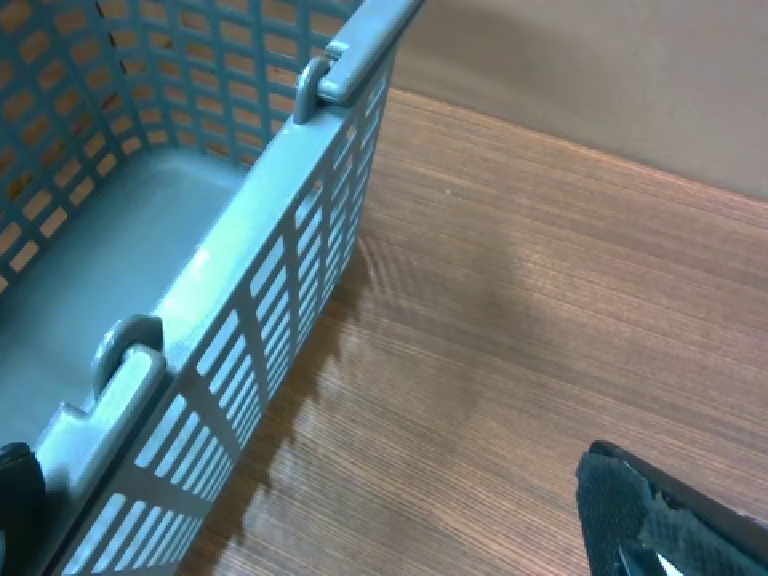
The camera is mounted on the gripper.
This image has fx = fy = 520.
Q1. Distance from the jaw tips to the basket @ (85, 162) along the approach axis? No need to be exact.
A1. Something like 37 cm.

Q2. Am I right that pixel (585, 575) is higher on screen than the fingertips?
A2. No.

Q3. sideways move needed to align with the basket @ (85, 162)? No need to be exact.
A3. It's 20 cm to the left.

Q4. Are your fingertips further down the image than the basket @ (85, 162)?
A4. Yes.

